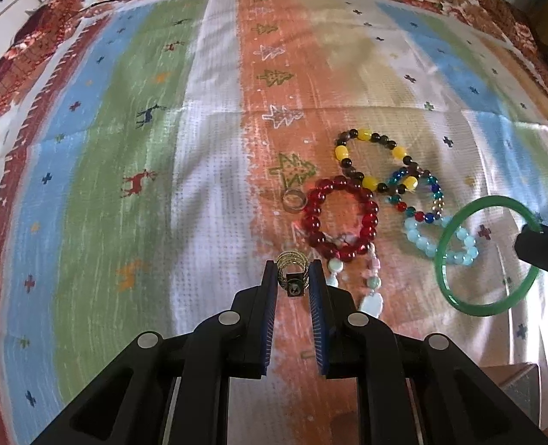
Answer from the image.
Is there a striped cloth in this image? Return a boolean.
true

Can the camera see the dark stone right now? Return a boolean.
true

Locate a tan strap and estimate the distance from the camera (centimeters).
tan strap not visible

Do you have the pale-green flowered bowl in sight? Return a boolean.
false

